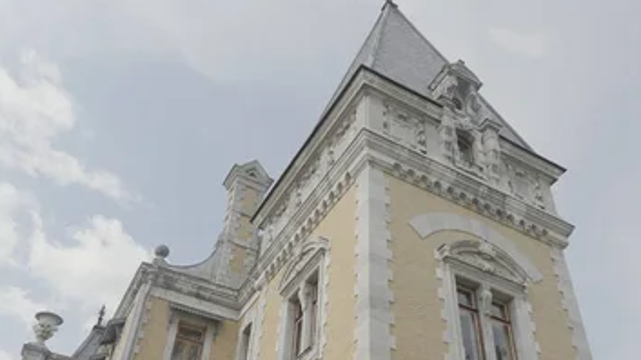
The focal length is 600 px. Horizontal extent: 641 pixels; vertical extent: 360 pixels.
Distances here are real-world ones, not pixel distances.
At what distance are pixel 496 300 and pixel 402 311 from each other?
335cm

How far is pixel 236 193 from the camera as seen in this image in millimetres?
22521

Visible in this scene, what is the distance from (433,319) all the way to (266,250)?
7.29 metres

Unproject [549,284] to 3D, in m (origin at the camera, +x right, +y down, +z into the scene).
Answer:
(5.67, 2.58, 14.54)

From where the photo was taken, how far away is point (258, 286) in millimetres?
17569

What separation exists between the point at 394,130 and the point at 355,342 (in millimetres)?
5933

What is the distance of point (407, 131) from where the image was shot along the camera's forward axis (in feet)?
49.7

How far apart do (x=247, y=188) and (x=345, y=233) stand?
10220 mm

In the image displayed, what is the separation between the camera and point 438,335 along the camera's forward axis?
11.5 meters

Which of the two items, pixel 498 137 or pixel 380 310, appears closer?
pixel 380 310

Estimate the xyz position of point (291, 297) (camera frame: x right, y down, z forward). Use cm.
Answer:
(-73, 298, 1514)

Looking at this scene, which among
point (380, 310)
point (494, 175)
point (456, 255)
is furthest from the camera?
point (494, 175)

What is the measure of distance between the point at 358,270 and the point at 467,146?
6.15 meters

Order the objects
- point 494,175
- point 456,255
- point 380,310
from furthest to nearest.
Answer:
point 494,175, point 456,255, point 380,310

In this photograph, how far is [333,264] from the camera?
1337 centimetres

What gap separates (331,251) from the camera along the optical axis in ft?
45.0

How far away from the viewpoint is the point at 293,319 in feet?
48.6

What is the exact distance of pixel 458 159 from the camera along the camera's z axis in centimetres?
1528

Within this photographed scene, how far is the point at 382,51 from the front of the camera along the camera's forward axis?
18.2 meters

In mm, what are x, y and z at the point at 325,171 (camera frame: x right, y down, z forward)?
(156, -194, 15744)

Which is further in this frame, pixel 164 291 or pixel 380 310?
pixel 164 291

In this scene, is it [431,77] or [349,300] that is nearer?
[349,300]

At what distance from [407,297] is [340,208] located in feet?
10.6
